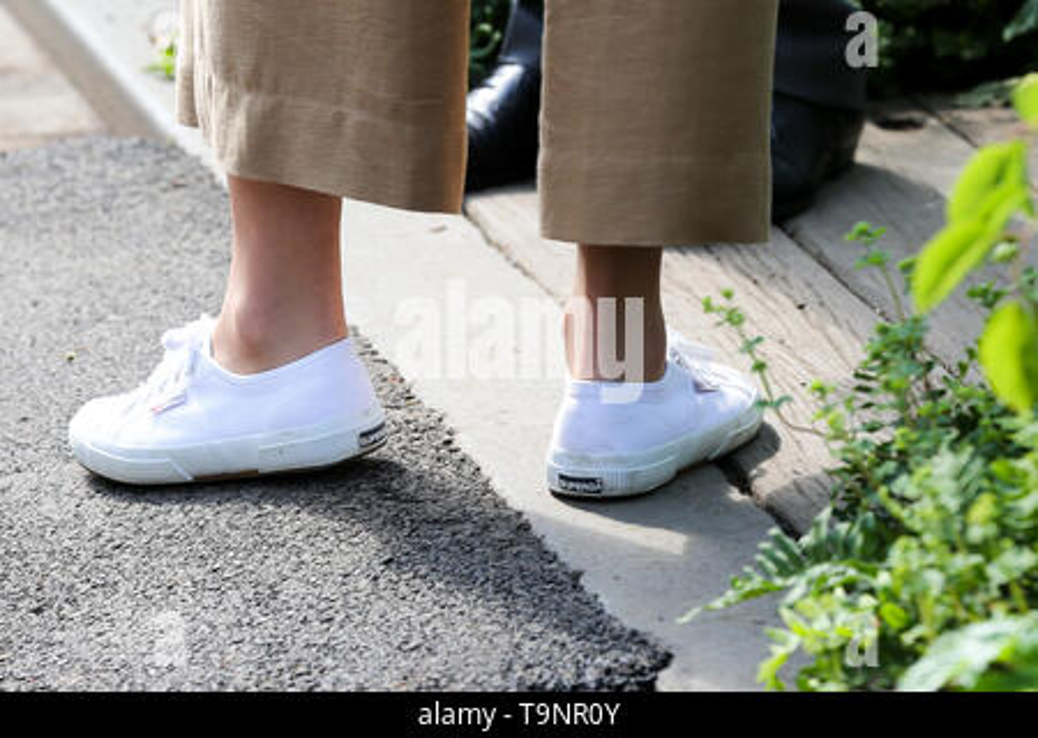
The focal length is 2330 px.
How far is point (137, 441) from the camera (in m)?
1.929
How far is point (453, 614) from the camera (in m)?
1.727
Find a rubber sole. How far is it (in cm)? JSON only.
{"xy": [234, 455], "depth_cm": 192.1}
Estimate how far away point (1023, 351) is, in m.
1.276
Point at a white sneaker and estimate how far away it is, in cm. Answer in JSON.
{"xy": [229, 416], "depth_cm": 192.3}
